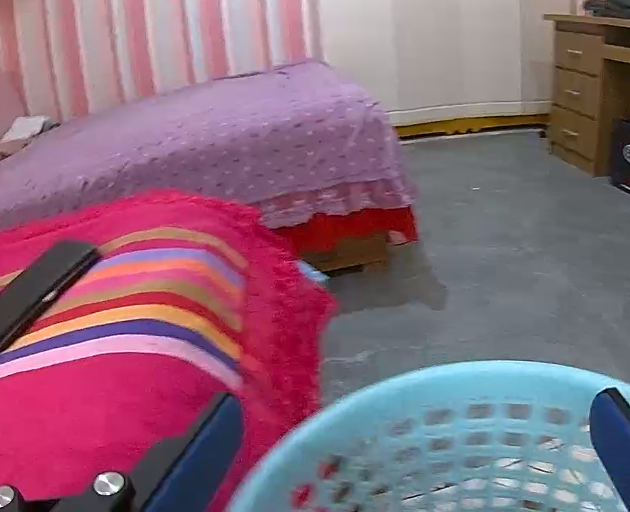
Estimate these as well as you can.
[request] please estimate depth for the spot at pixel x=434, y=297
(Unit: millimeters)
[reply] roughly 1100 millimetres
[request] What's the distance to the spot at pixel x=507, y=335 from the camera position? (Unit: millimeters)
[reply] roughly 923 millimetres
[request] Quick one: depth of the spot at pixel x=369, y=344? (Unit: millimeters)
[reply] roughly 994 millimetres
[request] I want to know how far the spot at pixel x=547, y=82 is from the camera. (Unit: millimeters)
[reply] roughly 2283 millimetres
